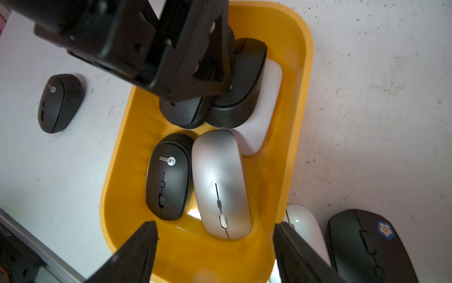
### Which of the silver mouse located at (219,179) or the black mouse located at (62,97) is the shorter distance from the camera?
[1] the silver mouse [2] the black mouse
1

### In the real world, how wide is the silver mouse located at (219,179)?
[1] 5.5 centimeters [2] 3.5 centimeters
1

